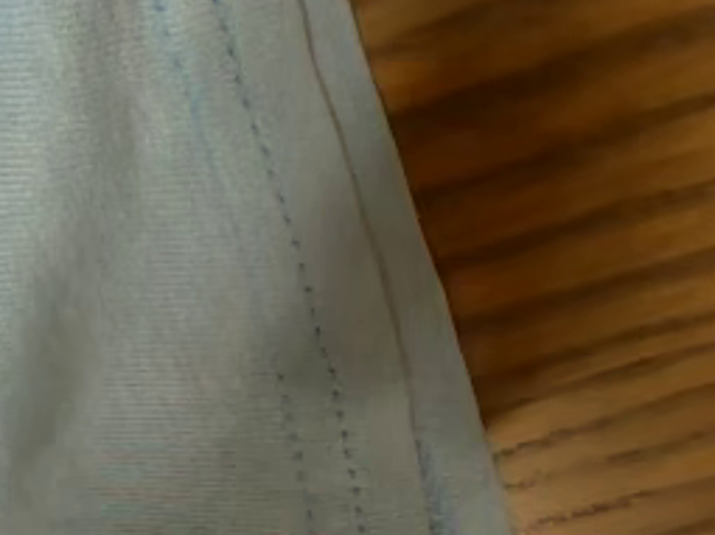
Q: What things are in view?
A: A pale greyish piece of material with dotted lines along it and a brown wood-grain surface are in view.
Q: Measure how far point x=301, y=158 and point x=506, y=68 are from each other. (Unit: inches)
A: around 1.0 inches
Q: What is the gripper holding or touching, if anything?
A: No gripper is visible
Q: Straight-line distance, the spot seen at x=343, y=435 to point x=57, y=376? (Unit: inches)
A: around 1.5 inches
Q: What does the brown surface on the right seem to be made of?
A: It seems to be made of wood, as it has a dark, streaky grain.
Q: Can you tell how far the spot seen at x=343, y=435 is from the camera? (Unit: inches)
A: around 4.7 inches
